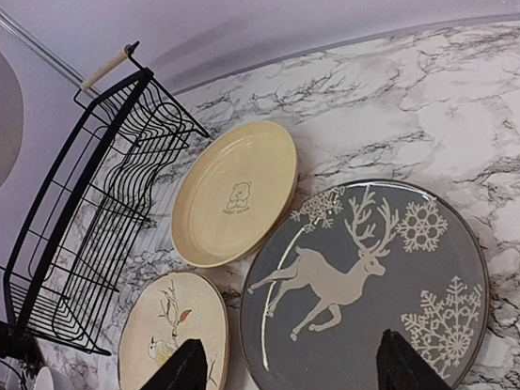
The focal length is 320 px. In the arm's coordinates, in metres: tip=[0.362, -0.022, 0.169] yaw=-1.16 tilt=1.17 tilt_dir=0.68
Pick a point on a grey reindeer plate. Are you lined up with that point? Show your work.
Grey reindeer plate: at (368, 288)
Where the gripper would land if lowered straight down: (402, 368)
Error right in the picture ≈ -0.018 m
Error up in the picture ≈ 0.068 m
Picture right, in the arm's axes = (cos(yaw), sin(yaw)) = (cos(-1.16), sin(-1.16)) = (0.399, -0.917)
Picture up, in the arm's axes = (-sin(yaw), cos(yaw)) = (0.917, 0.399)
Move = error right × picture right + error up × picture up = -0.018 × (0.399, -0.917) + 0.068 × (0.917, 0.399) = (0.055, 0.044) m
Goal = tip + move = (0.362, -0.022) + (0.055, 0.044) = (0.417, 0.022) m
Distance to move = √(0.055² + 0.044²) = 0.070 m
Lined up (within 0.02 m)? 0.070 ≥ 0.02, so no
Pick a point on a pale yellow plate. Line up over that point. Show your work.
Pale yellow plate: at (234, 194)
Where the gripper would land if lowered straight down: (402, 368)
Error right in the picture ≈ -0.172 m
Error up in the picture ≈ 0.220 m
Picture right, in the arm's axes = (cos(yaw), sin(yaw)) = (cos(-1.16), sin(-1.16)) = (0.399, -0.917)
Picture up, in the arm's axes = (-sin(yaw), cos(yaw)) = (0.917, 0.399)
Move = error right × picture right + error up × picture up = -0.172 × (0.399, -0.917) + 0.220 × (0.917, 0.399) = (0.133, 0.246) m
Goal = tip + move = (0.362, -0.022) + (0.133, 0.246) = (0.495, 0.224) m
Distance to move = √(0.133² + 0.246²) = 0.280 m
Lined up before moving (within 0.02 m)? 0.280 ≥ 0.02, so no
